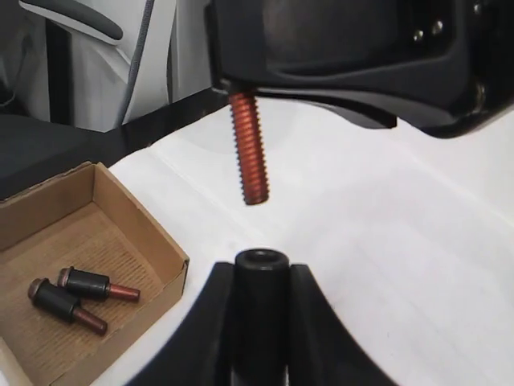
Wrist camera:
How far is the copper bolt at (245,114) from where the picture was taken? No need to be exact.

About 5 in.

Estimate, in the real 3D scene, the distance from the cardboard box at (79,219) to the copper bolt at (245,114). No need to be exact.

About 13 in.

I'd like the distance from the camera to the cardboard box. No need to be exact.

About 16 in.

